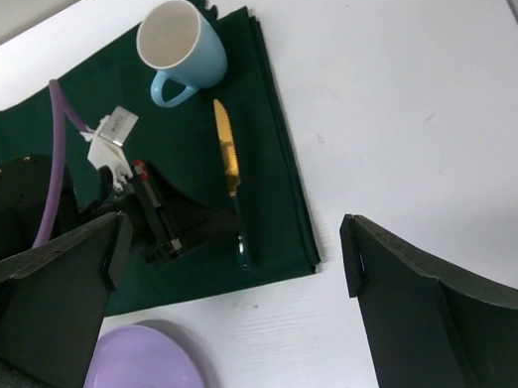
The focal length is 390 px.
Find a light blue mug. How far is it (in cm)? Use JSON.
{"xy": [179, 44], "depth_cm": 47.0}
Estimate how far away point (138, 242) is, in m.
0.358
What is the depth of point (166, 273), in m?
0.500
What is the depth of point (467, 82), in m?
0.416
